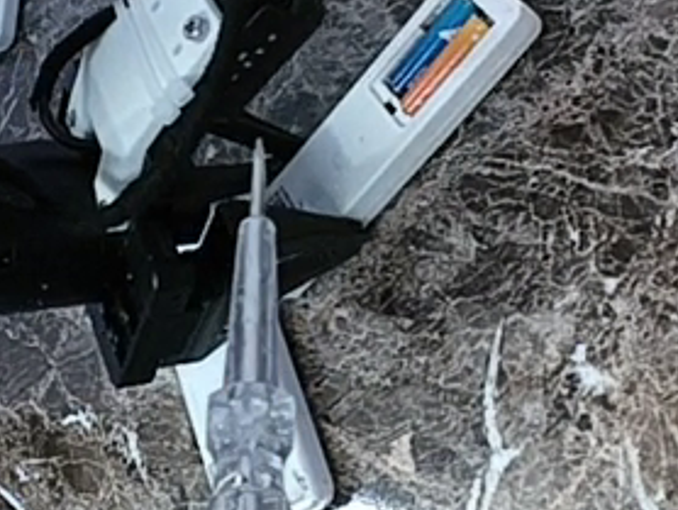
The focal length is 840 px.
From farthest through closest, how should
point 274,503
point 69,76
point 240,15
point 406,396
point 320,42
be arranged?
1. point 320,42
2. point 406,396
3. point 69,76
4. point 240,15
5. point 274,503

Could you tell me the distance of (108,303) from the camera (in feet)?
0.872

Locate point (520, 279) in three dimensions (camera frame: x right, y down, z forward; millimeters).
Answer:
(63, 9, 285)

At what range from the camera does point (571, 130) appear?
277 millimetres

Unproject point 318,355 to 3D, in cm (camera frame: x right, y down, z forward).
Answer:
(-0.8, 4.0, 33.5)

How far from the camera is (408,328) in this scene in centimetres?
31.0

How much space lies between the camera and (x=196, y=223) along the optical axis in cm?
25.7

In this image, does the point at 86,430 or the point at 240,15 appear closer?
the point at 240,15

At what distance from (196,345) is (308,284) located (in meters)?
0.077

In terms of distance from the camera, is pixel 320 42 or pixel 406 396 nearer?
pixel 406 396

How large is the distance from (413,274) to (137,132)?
0.128 metres

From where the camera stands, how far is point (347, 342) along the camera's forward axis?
0.327 m

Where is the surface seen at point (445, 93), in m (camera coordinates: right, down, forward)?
(0.038, -0.056, 0.287)

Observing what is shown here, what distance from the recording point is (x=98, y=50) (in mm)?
237

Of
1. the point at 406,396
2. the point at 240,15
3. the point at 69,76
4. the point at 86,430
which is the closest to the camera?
the point at 240,15

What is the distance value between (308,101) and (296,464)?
149 mm

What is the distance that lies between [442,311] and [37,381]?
0.264 m

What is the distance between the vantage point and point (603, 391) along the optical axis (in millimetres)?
263

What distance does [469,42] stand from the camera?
0.930 ft

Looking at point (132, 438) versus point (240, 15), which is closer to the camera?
point (240, 15)

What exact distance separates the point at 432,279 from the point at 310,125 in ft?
0.291

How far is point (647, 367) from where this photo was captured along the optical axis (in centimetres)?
25.5

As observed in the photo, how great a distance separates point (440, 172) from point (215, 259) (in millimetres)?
97
